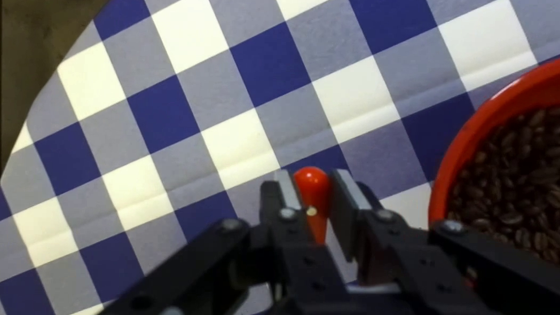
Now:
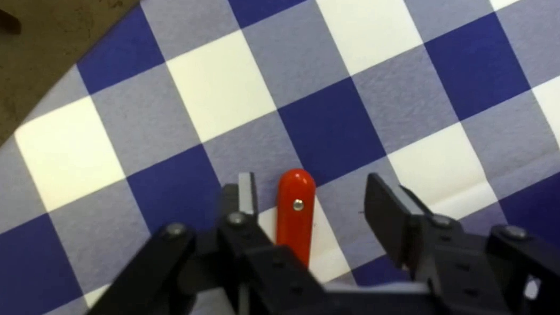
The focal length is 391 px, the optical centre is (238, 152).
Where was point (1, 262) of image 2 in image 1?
[53, 154]
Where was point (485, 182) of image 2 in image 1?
[391, 104]
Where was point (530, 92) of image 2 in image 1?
[436, 29]
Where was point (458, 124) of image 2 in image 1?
[371, 57]
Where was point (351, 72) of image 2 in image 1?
[285, 18]
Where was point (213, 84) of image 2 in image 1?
[184, 30]
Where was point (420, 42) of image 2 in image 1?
out of view
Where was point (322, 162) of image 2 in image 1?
[261, 88]
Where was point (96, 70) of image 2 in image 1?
[106, 23]
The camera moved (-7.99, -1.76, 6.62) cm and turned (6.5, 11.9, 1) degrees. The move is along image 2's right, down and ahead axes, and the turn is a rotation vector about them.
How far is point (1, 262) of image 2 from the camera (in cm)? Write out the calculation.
In image 1: (53, 154)
Lens distortion: small
Corrected for the turn = (53, 154) rotated by (-6.5, -11.9, -1) degrees = (-61, 207)
Disparity in x = -61 - 1 = -62 px
Pixels from centre = -61 - 238 = -299 px
Depth = (focal length * move right - pixels from centre * move ahead) / disparity = (391 * (-7.99) - (-299) * 6.62) / (-62) = (-3124.09 - (-1979.38)) / (-62) = -1144.71 / (-62) = 18.5 cm
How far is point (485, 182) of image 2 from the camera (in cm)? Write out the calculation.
In image 1: (391, 104)
Lens distortion: small
Corrected for the turn = (391, 104) rotated by (-6.5, -11.9, -1) degrees = (302, 148)
Disparity in x = 302 - 485 = -183 px
Pixels from centre = 302 - 238 = 64 px
Depth = (focal length * move right - pixels from centre * move ahead) / disparity = (391 * (-7.99) - 64 * 6.62) / (-183) = (-3124.09 - 423.68) / (-183) = -3547.77 / (-183) = 19.4 cm
